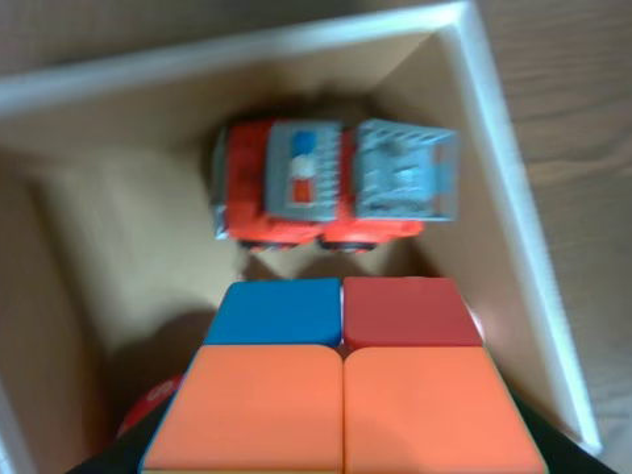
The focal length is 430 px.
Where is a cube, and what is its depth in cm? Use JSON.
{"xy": [435, 421], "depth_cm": 5.9}
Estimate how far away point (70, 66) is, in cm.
20.9
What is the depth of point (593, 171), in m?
0.31
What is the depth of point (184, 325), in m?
0.22
